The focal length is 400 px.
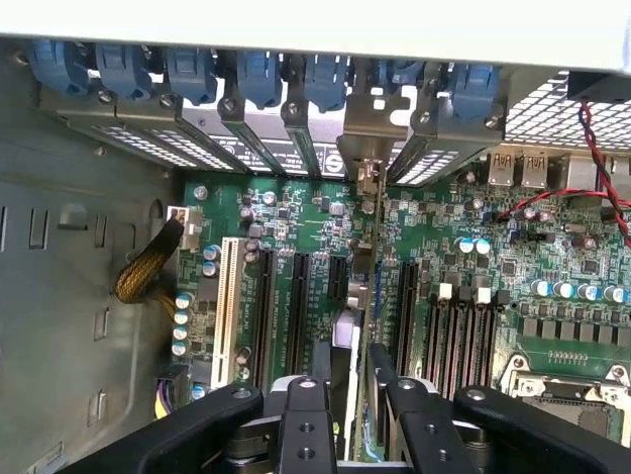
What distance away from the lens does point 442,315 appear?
22.6cm

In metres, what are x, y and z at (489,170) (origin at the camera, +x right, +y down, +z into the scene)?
(0.093, -0.036, 0.213)

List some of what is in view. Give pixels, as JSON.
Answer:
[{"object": "gpu", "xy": [363, 298]}]

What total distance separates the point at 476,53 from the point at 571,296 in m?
0.196

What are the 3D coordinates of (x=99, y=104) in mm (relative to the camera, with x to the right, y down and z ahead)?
(-70, -43, 128)

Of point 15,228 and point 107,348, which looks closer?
point 15,228

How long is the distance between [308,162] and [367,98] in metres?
0.068

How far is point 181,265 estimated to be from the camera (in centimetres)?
23.8

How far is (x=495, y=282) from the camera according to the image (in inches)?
8.93

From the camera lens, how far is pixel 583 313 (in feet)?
0.729

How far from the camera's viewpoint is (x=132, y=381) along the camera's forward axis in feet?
0.688

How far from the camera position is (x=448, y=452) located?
74 millimetres

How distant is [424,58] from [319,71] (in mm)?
39

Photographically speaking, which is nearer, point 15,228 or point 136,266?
point 15,228

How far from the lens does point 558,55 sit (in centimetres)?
8.0

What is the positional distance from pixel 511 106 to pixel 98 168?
0.167 meters

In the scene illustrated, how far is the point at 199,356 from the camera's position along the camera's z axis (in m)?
0.235

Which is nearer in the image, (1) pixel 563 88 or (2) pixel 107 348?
(1) pixel 563 88
